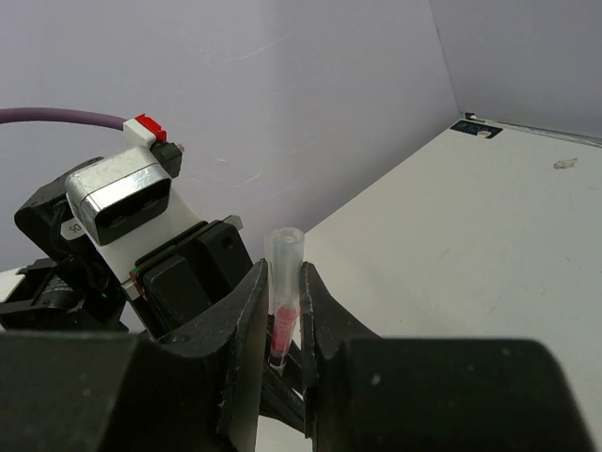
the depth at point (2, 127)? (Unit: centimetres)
52.2cm
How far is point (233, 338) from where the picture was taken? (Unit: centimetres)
7.7cm
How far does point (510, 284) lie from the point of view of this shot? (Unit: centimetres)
45.7cm
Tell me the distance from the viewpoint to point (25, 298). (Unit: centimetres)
28.9cm
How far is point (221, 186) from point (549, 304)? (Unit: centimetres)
53.9cm
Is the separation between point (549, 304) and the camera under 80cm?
yep
